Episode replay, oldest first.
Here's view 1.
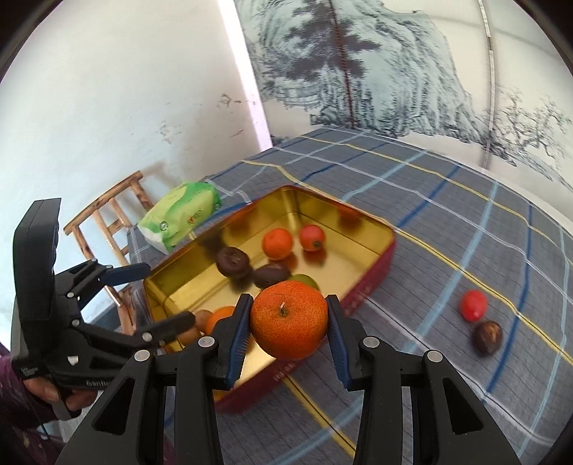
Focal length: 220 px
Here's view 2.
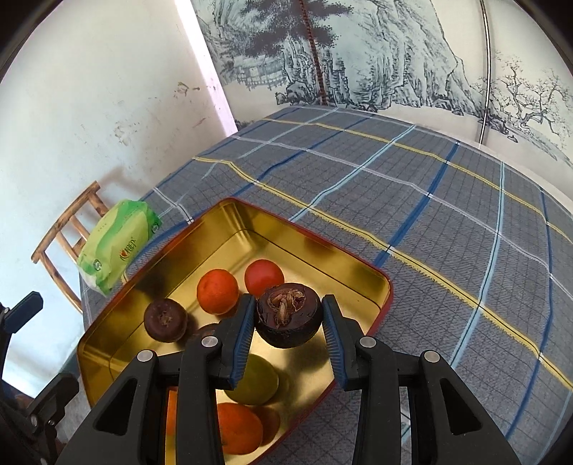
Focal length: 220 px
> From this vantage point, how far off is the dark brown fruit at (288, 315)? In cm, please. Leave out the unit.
10.9
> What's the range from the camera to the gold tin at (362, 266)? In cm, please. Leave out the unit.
13.6
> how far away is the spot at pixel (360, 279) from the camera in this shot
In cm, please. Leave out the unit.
15.1
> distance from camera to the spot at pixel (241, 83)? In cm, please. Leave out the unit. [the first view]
89.2
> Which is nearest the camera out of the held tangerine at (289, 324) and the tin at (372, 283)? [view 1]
held tangerine
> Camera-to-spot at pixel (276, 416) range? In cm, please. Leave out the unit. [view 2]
12.0
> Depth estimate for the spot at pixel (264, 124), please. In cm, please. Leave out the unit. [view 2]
48.9
